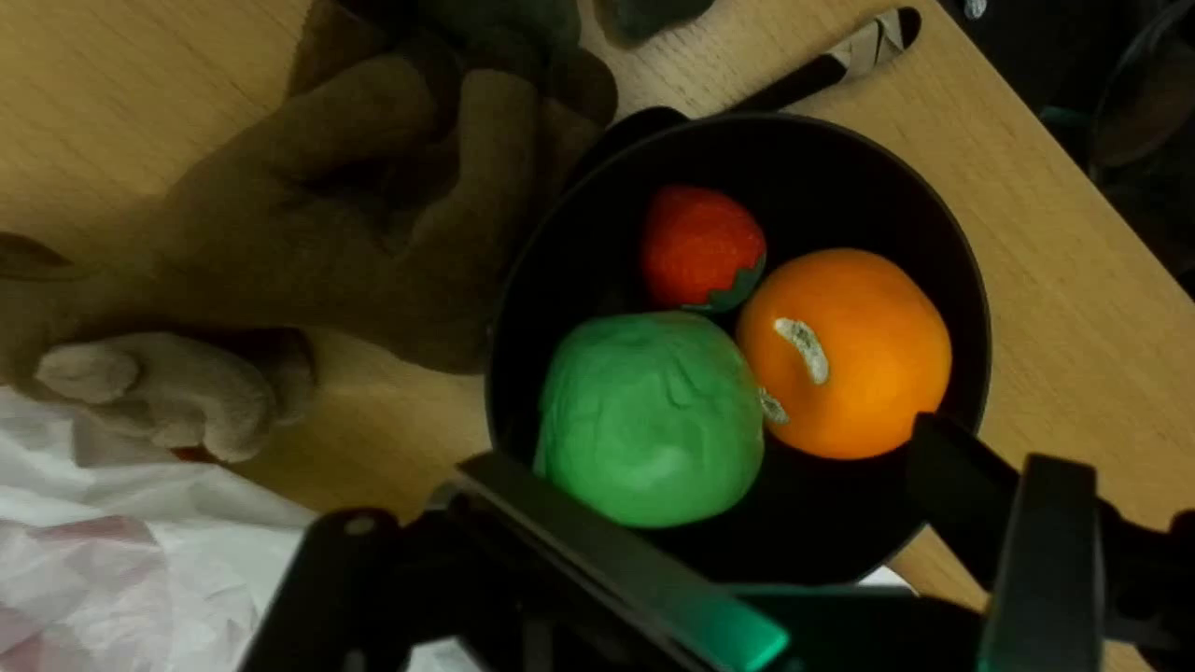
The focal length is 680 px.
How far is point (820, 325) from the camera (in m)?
0.213
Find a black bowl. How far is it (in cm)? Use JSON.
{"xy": [823, 519], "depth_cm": 26.8}
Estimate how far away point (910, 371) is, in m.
0.208
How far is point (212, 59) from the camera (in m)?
0.239
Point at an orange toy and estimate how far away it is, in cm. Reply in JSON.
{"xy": [844, 339], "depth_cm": 21.0}
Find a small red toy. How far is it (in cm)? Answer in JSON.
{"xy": [703, 255], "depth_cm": 23.2}
